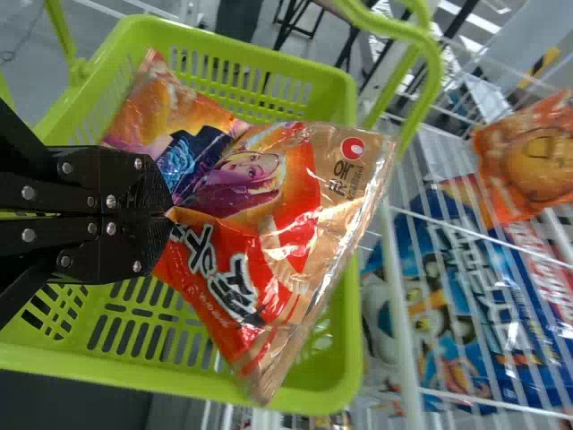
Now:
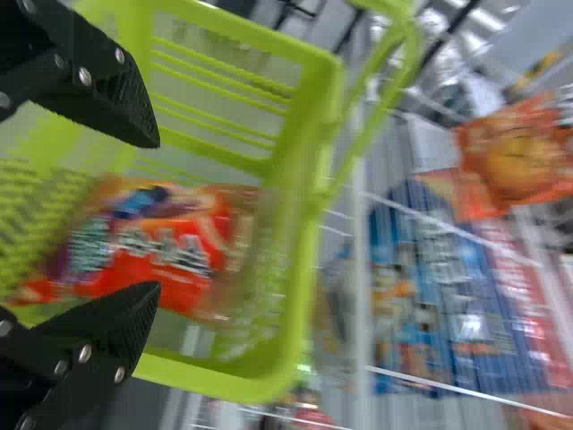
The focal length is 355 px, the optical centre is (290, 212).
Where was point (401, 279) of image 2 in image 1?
[432, 292]
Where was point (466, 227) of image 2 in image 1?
[492, 233]
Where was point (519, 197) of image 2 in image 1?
[547, 199]
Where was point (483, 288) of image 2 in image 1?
[519, 295]
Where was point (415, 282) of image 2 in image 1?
[448, 294]
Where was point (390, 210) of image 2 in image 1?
[414, 221]
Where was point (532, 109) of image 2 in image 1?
[550, 109]
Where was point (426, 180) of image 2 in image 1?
[446, 188]
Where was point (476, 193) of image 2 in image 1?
[500, 197]
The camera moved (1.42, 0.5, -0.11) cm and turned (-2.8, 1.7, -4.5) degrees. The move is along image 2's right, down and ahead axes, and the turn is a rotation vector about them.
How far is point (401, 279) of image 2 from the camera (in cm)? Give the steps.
Match in image 1: (432, 292)
Lens distortion: small
Without the rotation = (432, 292) rotated by (2.8, -1.7, 4.5) degrees = (413, 283)
Disparity in x = 413 - 401 = 12 px
Pixels from centre = 413 - 290 = 123 px
Depth = (focal length * move right - pixels from centre * move ahead) / disparity = (355 * 1.42 - 123 * (-0.11)) / 12 = (504.1 - (-13.53)) / 12 = 517.63 / 12 = 43.1 cm
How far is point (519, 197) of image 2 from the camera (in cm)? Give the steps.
Match in image 1: (547, 199)
Lens distortion: small
Without the rotation = (547, 199) rotated by (2.8, -1.7, 4.5) degrees = (533, 201)
Disparity in x = 533 - 519 = 14 px
Pixels from centre = 533 - 290 = 243 px
Depth = (focal length * move right - pixels from centre * move ahead) / disparity = (355 * 1.42 - 243 * (-0.11)) / 14 = (504.1 - (-26.73)) / 14 = 530.83 / 14 = 37.9 cm
